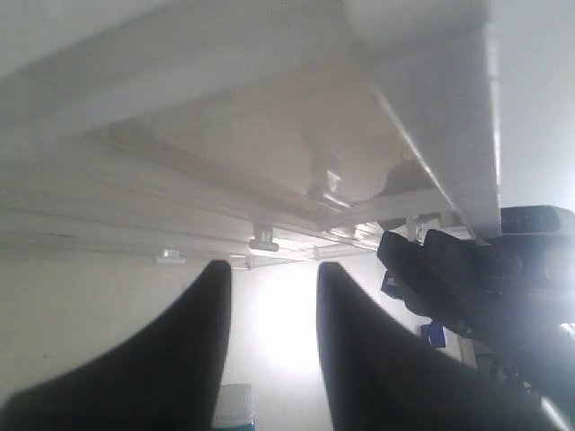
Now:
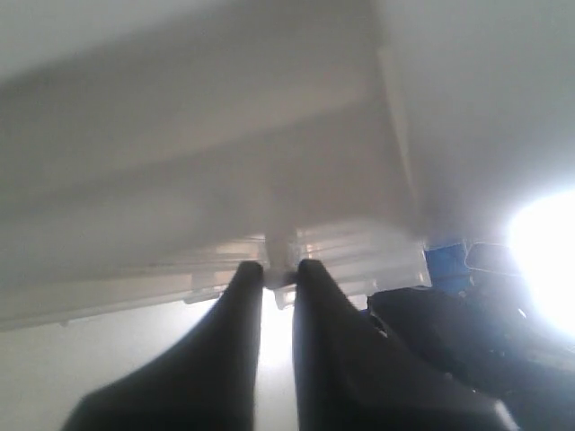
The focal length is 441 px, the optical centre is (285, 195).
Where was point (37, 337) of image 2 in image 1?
[127, 275]
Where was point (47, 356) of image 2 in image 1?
[133, 292]
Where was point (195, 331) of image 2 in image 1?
on the gripper
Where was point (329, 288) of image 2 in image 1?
on the gripper
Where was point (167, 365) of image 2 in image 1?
on the gripper
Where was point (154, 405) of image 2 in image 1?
on the gripper
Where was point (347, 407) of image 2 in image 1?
on the gripper
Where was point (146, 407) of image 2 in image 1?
on the gripper
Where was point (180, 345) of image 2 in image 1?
on the gripper
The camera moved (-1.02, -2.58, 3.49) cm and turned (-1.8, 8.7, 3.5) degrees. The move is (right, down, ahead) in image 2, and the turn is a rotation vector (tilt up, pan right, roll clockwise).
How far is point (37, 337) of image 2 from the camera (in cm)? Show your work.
Same point in image 1: (127, 275)
Lens distortion: small
With the camera's turn undone = (127, 275) rotated by (1.8, -8.7, -3.5) degrees = (53, 278)
Disparity in y = 278 − 337 = -59 px
Pixels from centre = 278 − 195 = 83 px
Depth = (focal length × move down − pixels from centre × move ahead) / disparity = (441 × (-2.58) − 83 × 3.49) / (-59) = (-1137.78 − 289.67) / (-59) = -1427.45 / (-59) = 24.2 cm
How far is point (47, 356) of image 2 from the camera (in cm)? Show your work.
Same point in image 1: (133, 292)
Lens distortion: small
With the camera's turn undone = (133, 292) rotated by (1.8, -8.7, -3.5) degrees = (61, 295)
Disparity in y = 295 − 356 = -61 px
Pixels from centre = 295 − 195 = 100 px
Depth = (focal length × move down − pixels from centre × move ahead) / disparity = (441 × (-2.58) − 100 × 3.49) / (-61) = (-1137.78 − 349) / (-61) = -1486.78 / (-61) = 24.4 cm
